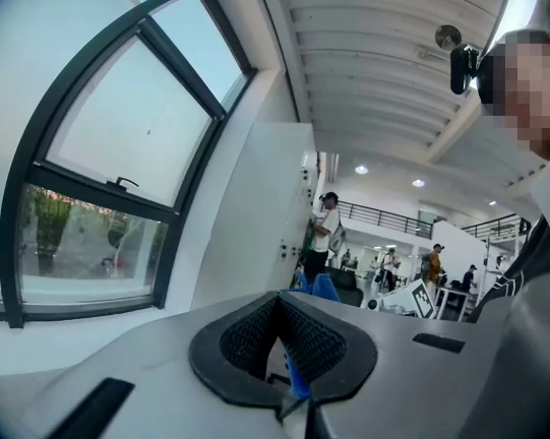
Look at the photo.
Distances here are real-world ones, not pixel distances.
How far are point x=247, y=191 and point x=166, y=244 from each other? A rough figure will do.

About 27 in.

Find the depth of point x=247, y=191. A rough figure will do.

About 34 in.

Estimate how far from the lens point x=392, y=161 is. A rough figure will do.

About 79 in.

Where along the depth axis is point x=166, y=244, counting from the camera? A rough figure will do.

About 37 in.

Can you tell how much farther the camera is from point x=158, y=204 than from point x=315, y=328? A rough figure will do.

About 28 in.

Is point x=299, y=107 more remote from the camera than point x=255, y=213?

Yep.

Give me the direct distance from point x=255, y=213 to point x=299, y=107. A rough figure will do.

About 64 in.

